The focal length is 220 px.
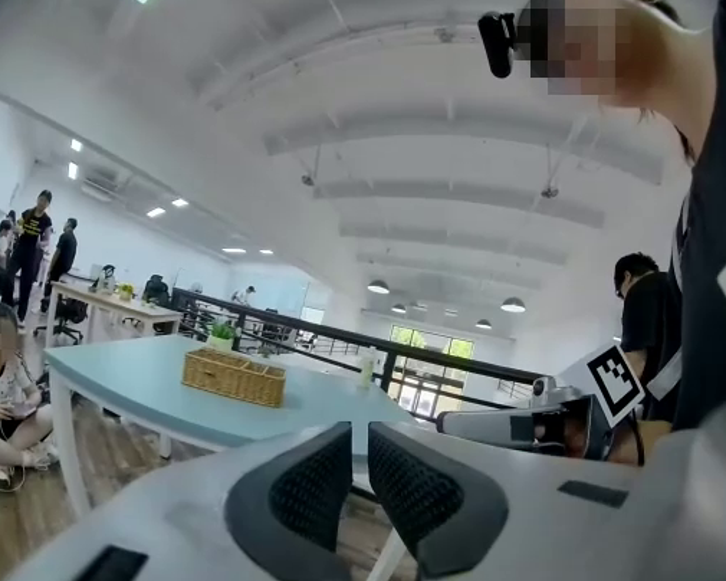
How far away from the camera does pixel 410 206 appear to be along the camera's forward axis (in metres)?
4.133

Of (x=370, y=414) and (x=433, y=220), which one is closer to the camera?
(x=370, y=414)

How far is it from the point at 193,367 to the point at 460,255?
17.167ft

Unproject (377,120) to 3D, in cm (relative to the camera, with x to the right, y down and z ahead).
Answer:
(18.8, -219.4, 246.6)

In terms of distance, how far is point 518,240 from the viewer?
3889 mm

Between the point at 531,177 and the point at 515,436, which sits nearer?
the point at 515,436

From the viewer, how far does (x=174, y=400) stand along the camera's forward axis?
0.372m

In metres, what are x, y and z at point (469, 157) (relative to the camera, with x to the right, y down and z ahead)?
(1.507, -1.937, 2.757)

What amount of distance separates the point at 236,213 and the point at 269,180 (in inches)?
35.15

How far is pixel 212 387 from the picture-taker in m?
0.489

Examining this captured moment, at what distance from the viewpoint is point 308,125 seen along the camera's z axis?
8.781 feet

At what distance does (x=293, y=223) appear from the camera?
4.193m

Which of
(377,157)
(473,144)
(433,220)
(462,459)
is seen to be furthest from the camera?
(433,220)

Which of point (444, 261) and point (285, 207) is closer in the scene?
point (285, 207)

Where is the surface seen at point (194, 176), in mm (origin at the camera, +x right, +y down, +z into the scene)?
(-2106, -1519, 2233)

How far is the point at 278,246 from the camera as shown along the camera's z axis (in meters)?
3.908

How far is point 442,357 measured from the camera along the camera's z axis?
1177 mm

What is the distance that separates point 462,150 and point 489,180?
70.9 centimetres

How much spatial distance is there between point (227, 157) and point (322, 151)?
1398mm

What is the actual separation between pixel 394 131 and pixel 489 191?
1.892m

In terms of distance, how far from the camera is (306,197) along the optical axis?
4.375 metres

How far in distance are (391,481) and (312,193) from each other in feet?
15.759

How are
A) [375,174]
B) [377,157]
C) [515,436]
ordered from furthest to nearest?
[375,174] > [377,157] > [515,436]
